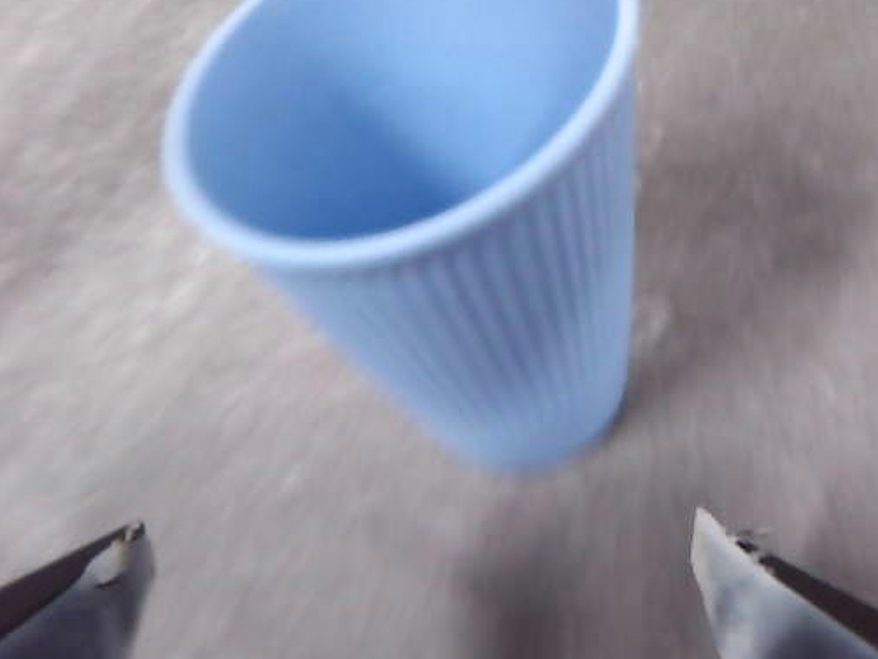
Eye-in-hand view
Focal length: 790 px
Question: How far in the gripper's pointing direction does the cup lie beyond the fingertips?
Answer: 7.6cm

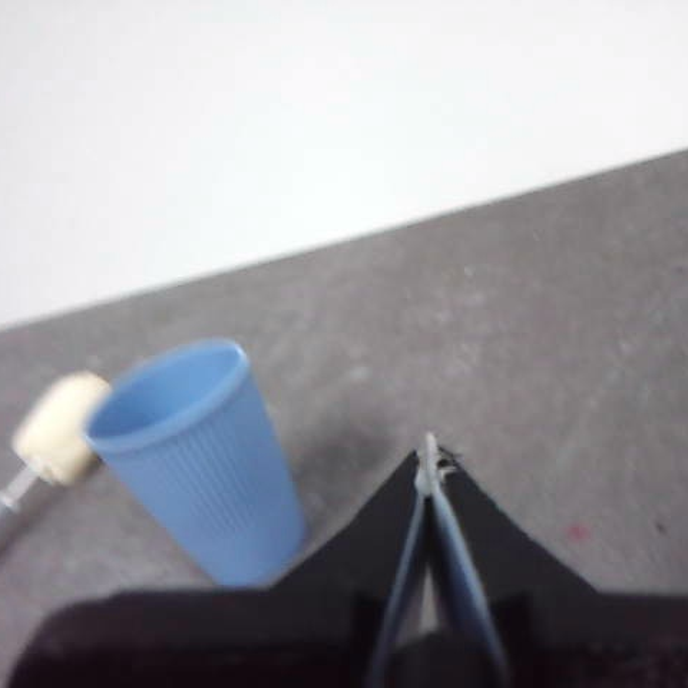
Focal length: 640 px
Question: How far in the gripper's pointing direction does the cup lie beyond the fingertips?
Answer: 13.0cm

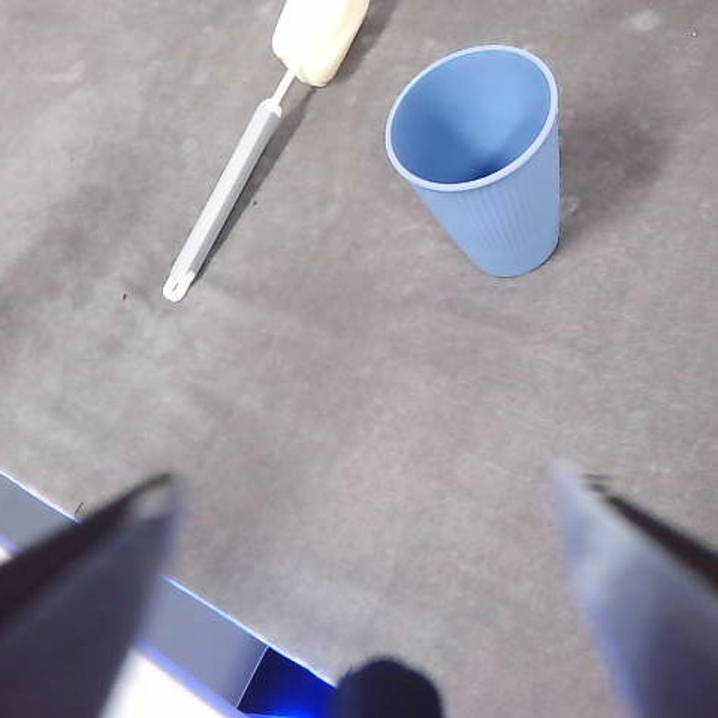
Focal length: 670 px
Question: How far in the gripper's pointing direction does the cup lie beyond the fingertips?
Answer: 27.5cm

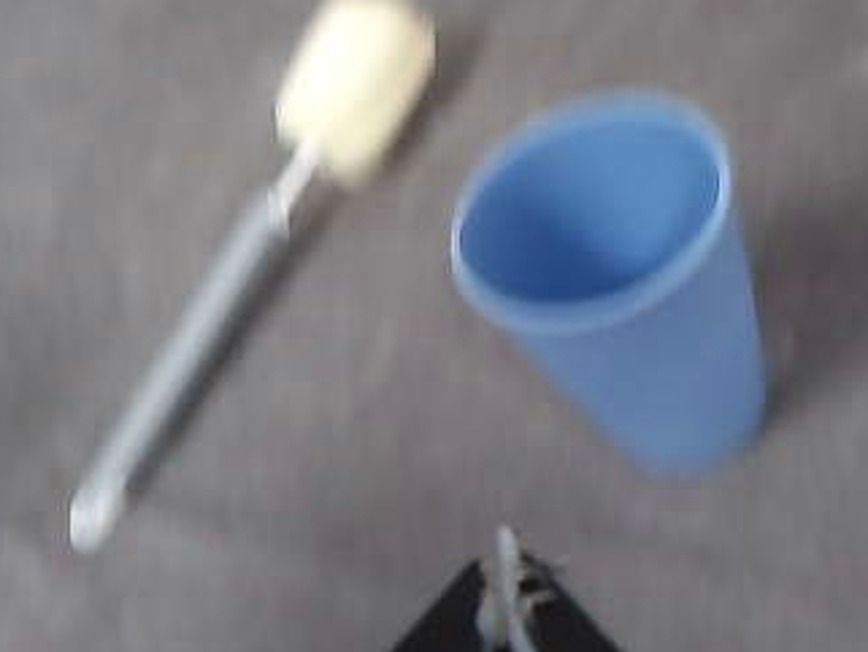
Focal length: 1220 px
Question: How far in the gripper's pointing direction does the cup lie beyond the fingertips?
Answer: 26.8cm

